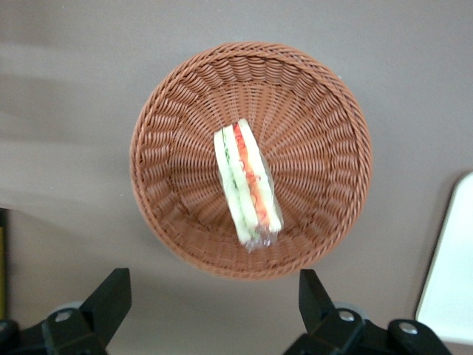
Tell me whether the tray seen at (451, 274) is left or right of the end effector. Format: JSON

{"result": "right"}

Tell me whether the sandwich seen at (247, 183) is left or right of the end effector. Format: JSON

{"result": "right"}

How far off is the tray seen at (451, 274) from whoever took this picture (cm)? Format: JSON

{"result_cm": 42.7}

How far should the fingers shift up or down, in the wrist frame, to be in line with the sandwich seen at (247, 183) (cm)? Format: JSON Count down as positive.

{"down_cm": -2.6}

how far do I still have to push forward to be even with the sandwich seen at (247, 183)
(in cm) Format: JSON

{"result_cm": 15.3}

